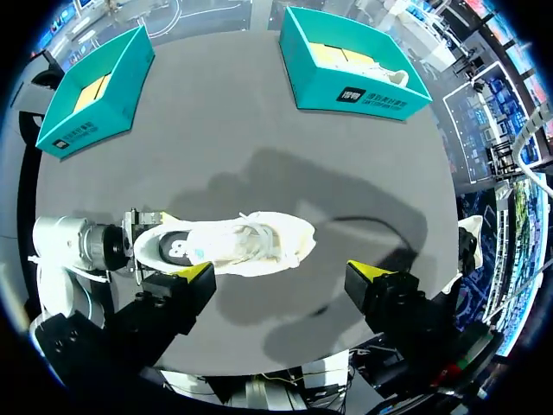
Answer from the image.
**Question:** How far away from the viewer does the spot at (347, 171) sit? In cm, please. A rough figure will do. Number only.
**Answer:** 38

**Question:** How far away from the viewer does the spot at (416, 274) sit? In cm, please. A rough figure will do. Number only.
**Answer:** 39

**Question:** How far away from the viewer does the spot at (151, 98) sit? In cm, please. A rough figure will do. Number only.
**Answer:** 33

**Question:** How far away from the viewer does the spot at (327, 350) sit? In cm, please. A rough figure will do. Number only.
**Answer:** 32

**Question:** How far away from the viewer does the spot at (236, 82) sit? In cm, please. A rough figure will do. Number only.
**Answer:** 37

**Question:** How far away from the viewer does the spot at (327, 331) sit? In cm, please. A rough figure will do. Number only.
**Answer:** 33

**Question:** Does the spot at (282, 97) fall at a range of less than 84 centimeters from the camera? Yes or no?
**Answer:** yes

